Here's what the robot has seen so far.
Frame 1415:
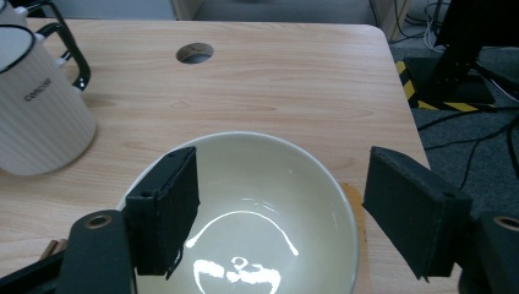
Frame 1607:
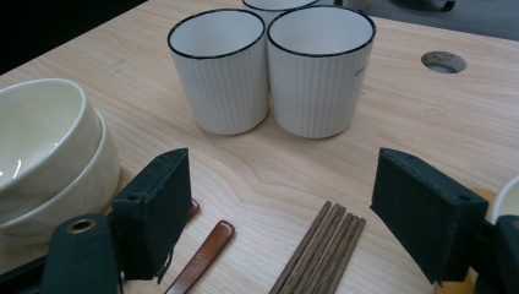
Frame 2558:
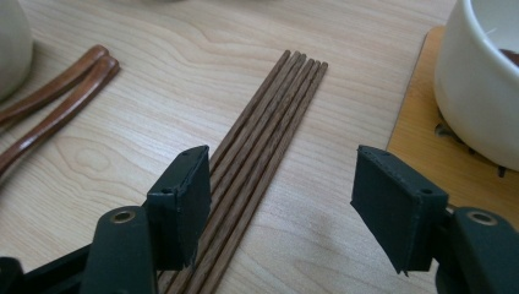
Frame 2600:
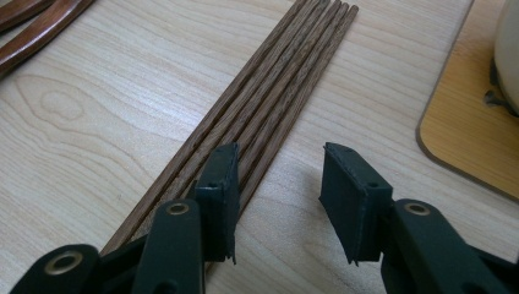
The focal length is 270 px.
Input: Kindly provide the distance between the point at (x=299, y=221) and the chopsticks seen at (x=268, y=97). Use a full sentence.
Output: The point at (x=299, y=221) and the chopsticks seen at (x=268, y=97) sit about 6cm from each other.
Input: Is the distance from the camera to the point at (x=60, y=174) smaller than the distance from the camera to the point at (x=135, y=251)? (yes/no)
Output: no
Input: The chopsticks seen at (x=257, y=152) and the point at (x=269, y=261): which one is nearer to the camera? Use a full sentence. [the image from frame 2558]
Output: Between the point at (x=269, y=261) and the chopsticks seen at (x=257, y=152), the nearer to the camera turns out to be the point at (x=269, y=261).
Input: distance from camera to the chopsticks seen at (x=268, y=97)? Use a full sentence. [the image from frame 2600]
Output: Along the camera's viewing axis, the chopsticks seen at (x=268, y=97) are 13cm out.
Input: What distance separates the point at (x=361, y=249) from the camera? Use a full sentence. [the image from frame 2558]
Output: The estimated depth of the point at (x=361, y=249) from the camera is 13cm.
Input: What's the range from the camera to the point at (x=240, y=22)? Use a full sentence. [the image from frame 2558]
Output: The point at (x=240, y=22) is at a depth of 22cm.
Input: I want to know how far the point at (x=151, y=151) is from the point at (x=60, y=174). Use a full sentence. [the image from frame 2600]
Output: The distance separating the point at (x=151, y=151) and the point at (x=60, y=174) is roughly 4cm.
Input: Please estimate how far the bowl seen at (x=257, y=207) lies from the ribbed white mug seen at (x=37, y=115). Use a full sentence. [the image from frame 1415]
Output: As the crow flies, the bowl seen at (x=257, y=207) to the ribbed white mug seen at (x=37, y=115) is 18cm.
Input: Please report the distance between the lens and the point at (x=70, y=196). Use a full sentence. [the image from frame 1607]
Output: The range from the camera to the point at (x=70, y=196) is 18cm.
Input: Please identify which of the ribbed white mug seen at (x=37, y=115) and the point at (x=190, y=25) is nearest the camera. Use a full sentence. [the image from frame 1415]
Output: Comparing the ribbed white mug seen at (x=37, y=115) with the point at (x=190, y=25), the nearer to the camera is the ribbed white mug seen at (x=37, y=115).
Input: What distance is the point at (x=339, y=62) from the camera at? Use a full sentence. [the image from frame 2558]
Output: Judging by eye, the point at (x=339, y=62) is 19cm from the camera.
